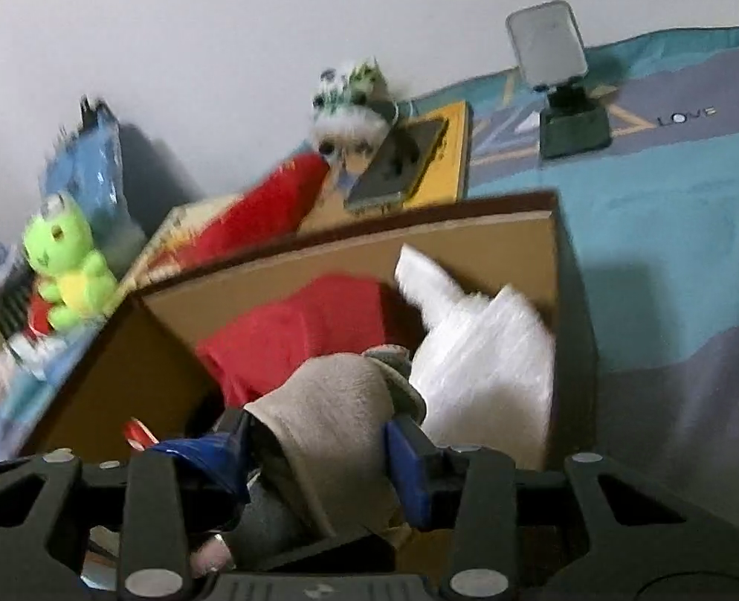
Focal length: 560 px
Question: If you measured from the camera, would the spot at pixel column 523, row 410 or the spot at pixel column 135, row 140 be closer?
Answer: the spot at pixel column 523, row 410

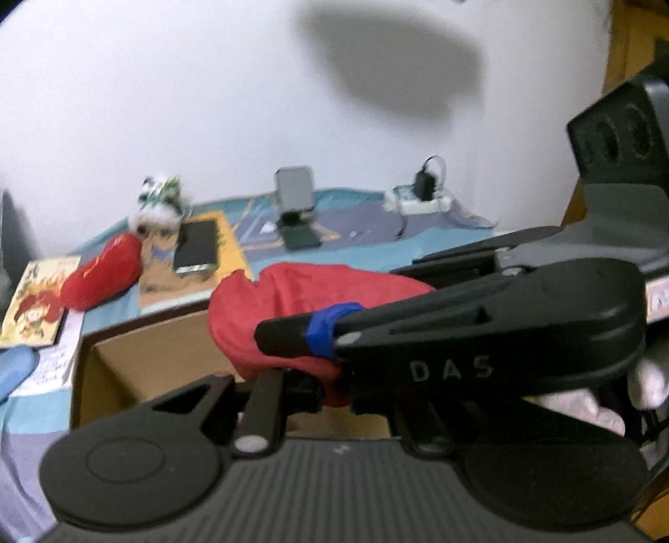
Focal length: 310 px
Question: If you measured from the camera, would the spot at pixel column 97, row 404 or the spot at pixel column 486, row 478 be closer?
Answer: the spot at pixel column 486, row 478

